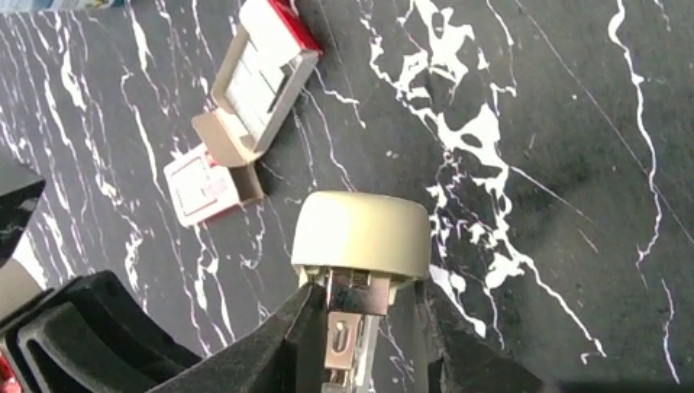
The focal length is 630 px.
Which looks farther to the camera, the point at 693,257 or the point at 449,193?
the point at 449,193

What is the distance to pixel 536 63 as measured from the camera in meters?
0.201

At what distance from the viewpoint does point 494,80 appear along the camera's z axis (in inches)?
8.43

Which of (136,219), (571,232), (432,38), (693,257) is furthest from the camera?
(136,219)

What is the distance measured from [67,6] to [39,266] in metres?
0.401

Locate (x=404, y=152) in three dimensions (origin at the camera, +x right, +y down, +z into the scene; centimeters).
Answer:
(2.4, -1.7, 25.4)

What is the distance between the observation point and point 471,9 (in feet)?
0.701

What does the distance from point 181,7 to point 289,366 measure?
280mm

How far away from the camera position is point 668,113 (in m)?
0.173

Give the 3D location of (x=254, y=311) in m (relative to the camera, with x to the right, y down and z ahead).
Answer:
(-0.054, 0.069, 0.378)

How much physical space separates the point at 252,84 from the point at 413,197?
0.101m

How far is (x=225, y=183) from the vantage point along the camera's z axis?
33.2 centimetres

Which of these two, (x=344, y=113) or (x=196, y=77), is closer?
(x=344, y=113)

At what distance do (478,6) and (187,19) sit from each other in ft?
0.619

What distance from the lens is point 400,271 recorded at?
14.4 cm

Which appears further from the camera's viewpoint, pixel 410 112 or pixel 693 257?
pixel 410 112

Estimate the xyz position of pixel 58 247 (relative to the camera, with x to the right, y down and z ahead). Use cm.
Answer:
(-27.4, 4.9, 62.3)

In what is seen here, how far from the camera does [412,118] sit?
0.247 m

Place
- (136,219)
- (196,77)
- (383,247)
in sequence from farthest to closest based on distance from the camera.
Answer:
(136,219) > (196,77) > (383,247)

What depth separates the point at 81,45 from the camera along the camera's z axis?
0.456 metres

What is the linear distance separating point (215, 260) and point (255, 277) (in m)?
0.044

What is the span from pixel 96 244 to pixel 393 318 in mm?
347

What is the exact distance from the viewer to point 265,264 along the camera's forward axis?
1.165 feet
